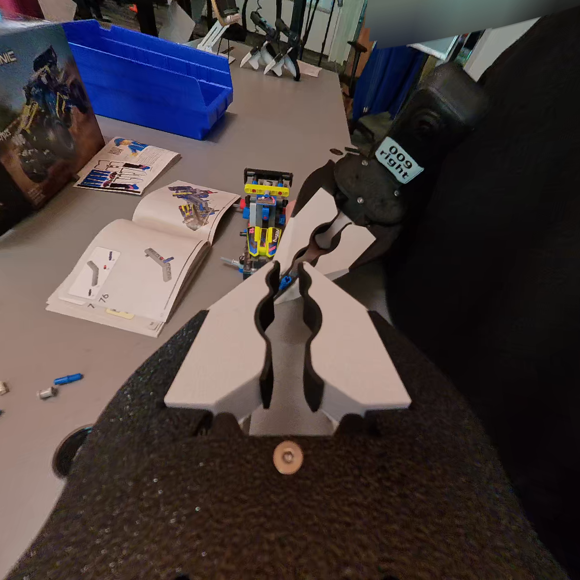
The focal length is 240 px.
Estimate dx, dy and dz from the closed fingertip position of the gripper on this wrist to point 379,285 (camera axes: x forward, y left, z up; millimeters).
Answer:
(183, -124, -8)

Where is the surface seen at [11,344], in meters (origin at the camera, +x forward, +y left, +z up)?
(0.201, 0.230, -0.045)

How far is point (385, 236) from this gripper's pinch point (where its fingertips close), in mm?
104

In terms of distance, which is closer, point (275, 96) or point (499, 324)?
point (499, 324)

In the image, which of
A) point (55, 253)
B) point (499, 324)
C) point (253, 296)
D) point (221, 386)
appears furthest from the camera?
point (55, 253)

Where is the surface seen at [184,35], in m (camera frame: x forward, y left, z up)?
(2.984, 1.291, 3.117)

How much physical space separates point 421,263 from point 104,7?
19.544 ft

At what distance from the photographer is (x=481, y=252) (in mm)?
202

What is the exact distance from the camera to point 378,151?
211mm

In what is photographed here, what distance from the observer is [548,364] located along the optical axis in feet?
0.51

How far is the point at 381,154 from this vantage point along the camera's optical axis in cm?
21.1

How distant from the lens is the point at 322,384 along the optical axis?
0.07 m

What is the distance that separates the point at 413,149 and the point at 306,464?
21.4cm

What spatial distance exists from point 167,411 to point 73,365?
0.673ft

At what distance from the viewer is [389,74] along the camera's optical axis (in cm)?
216.1

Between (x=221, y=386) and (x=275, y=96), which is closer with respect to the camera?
(x=221, y=386)

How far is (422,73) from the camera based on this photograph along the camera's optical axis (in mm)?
2115

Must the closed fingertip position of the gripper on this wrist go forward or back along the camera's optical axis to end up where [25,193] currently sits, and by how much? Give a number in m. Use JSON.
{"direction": "forward", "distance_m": 0.121}

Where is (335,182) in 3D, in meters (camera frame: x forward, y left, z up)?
(0.208, -0.039, 0.092)

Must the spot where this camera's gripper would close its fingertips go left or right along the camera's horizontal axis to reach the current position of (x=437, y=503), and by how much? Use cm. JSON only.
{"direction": "right", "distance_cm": 2.7}

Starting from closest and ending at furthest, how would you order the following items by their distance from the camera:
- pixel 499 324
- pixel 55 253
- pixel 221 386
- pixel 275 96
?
pixel 221 386, pixel 499 324, pixel 55 253, pixel 275 96

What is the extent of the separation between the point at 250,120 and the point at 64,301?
23.41 inches

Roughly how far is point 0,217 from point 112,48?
0.54m

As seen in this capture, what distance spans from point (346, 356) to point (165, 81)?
554 mm

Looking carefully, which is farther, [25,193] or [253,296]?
[25,193]

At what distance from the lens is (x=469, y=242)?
0.696ft

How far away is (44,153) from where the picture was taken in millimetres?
291
